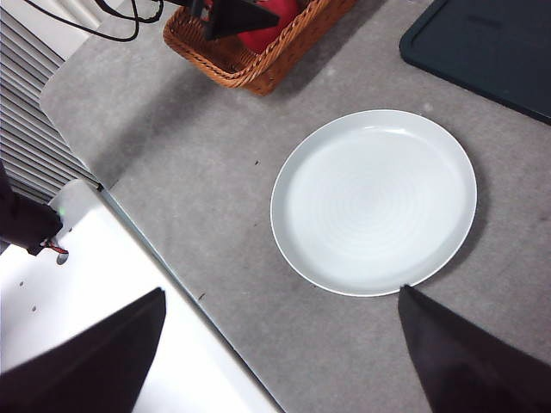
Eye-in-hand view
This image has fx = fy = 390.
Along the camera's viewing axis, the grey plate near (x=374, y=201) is 37 centimetres out.
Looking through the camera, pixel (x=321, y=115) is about 43 centimetres away.
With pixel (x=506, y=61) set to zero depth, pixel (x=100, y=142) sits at 20 centimetres.
